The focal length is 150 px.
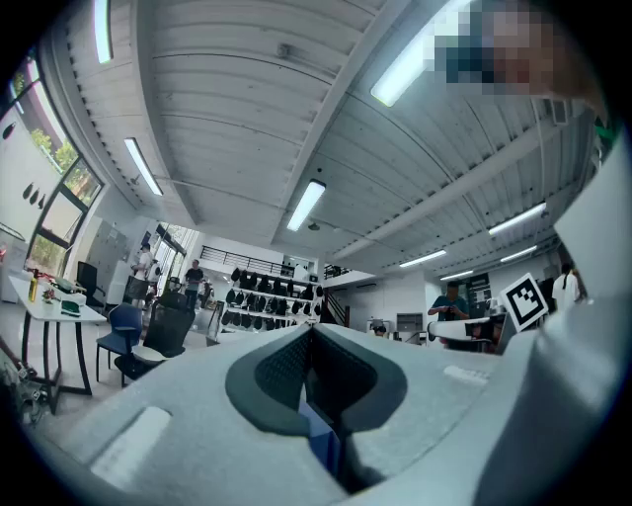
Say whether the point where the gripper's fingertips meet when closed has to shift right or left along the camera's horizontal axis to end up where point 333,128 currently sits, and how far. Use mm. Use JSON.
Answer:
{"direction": "right", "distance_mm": 204}

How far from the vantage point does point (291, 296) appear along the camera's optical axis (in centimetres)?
316.9

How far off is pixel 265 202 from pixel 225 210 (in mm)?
1025

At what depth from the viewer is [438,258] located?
3925mm

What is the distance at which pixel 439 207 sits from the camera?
1.84m

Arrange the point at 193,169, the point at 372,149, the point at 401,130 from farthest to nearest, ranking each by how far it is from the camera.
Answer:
1. the point at 193,169
2. the point at 372,149
3. the point at 401,130

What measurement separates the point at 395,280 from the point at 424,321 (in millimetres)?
1936

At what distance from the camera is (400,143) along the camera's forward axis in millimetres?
1321

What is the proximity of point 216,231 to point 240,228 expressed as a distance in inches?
24.47

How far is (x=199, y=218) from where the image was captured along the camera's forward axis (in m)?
3.13

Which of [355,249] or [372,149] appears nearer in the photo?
[372,149]

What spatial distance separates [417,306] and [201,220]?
718.5 cm

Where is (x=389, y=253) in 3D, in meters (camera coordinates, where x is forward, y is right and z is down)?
(3.939, 2.157, 0.065)

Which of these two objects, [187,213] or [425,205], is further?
[187,213]

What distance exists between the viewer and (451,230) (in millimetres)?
2569

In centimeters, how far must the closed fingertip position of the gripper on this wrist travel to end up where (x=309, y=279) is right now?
353.7

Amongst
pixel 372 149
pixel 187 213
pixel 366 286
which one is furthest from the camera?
pixel 366 286

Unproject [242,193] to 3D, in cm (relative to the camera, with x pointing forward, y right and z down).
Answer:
(230.7, -120.0, -98.7)

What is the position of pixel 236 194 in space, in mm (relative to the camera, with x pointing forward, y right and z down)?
(2333, -1328, -990)

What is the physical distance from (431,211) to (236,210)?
11.544ft

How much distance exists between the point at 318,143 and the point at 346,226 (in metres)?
1.79

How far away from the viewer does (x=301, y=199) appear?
186.1 cm

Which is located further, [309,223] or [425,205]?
[309,223]

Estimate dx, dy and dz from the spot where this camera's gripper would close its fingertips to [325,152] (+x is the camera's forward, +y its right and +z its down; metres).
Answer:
(1.466, 0.137, -1.220)

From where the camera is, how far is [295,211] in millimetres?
2114

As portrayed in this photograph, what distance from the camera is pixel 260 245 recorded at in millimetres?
3736

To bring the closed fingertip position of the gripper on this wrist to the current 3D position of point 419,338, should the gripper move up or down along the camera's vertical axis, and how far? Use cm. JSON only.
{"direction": "down", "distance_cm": 280.5}
